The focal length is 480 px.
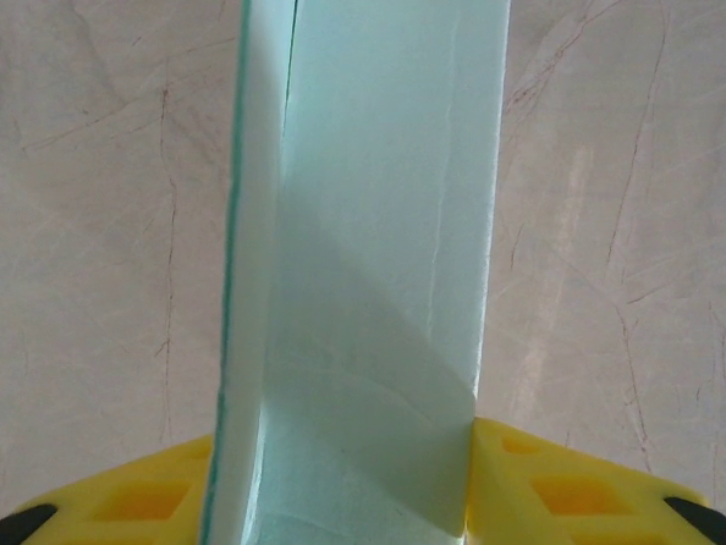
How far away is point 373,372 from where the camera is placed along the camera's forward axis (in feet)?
0.271

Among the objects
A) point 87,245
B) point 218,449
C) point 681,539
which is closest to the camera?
point 681,539

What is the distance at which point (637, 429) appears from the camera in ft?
0.628

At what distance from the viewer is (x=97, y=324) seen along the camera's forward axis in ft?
0.590

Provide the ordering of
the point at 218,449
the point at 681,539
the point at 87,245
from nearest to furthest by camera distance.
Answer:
the point at 681,539
the point at 218,449
the point at 87,245

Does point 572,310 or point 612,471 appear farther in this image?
point 572,310

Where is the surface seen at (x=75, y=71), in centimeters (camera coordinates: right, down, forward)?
(-11.1, -7.8, 18.1)

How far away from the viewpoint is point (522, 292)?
19.0cm

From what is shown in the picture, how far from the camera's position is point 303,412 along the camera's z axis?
0.081 metres

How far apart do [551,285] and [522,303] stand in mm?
14

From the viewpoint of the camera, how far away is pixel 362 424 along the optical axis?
8.2 centimetres

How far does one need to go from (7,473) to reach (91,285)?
0.253ft

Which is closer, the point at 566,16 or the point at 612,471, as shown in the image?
the point at 612,471

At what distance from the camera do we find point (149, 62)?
183mm

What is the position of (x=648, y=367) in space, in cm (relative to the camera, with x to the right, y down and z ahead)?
(11.4, 3.8, 19.2)

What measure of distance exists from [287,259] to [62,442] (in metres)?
0.155

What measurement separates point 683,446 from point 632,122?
0.131m

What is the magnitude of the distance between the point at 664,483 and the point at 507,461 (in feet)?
0.070

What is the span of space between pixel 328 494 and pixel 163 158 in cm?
14.9

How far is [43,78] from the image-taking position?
18.0 cm

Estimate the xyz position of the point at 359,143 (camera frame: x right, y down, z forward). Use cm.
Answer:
(-0.1, -2.2, 8.2)

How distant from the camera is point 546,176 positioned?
0.628 ft

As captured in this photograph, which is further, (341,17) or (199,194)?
(199,194)
